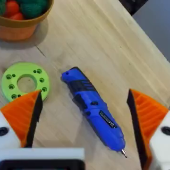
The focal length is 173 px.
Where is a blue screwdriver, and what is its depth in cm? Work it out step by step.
Location: (92, 111)
Edge pixels: (67, 70), (122, 149)
Size in pixels = sqrt((122 - 67)^2 + (149 - 70)^2) = 96 px
Real size: about 20.3 cm
Depth = focal length * real size / size in pixels = 173 * 20.3 / 96 = 36.6 cm
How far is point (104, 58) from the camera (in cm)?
45.2
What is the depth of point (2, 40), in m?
0.349
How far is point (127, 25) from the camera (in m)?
0.524
